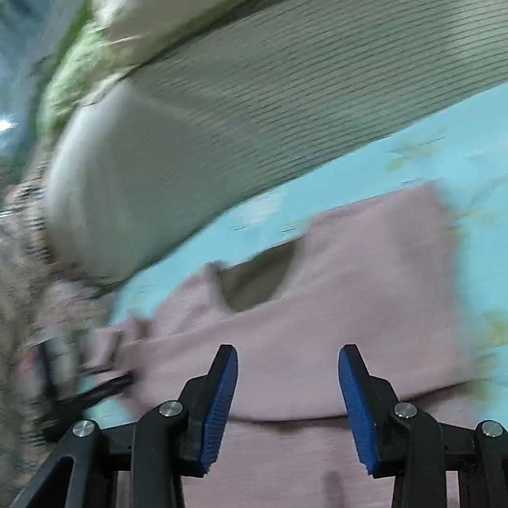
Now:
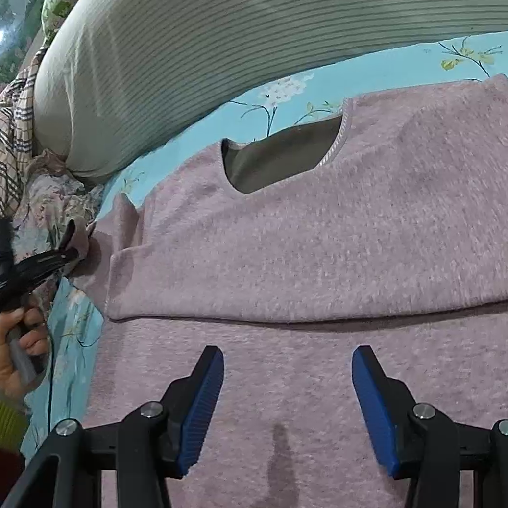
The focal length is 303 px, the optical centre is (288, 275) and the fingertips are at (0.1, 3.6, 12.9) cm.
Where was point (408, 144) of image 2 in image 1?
[358, 260]
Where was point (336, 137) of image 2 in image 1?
[305, 255]
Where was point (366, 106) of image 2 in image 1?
[325, 225]
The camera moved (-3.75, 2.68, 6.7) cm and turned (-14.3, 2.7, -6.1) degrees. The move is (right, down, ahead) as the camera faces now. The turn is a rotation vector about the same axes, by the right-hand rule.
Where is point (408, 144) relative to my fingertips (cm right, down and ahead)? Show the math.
Same point in image 1: (358, 260)
Lens distortion: too large to triangulate
Depth ≈ 21.9 cm
Right of the camera ≈ 9.9 cm
Down from the camera ≈ -10.8 cm
Offset = (right, down, depth) − fingertips = (9.9, -10.8, 21.9) − (0.1, 3.6, 12.9) = (9.8, -14.4, 9.0) cm
Between the fingers? no
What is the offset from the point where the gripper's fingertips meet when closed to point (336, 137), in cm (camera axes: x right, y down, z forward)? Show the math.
Same point in image 1: (305, 255)
Lens distortion: too large to triangulate
Depth ≈ 27.5 cm
Right of the camera ≈ 4.8 cm
Down from the camera ≈ -13.6 cm
Offset = (right, down, depth) − fingertips = (4.8, -13.6, 27.5) − (0.1, 3.6, 12.9) = (4.7, -17.2, 14.6) cm
Between the fingers? no
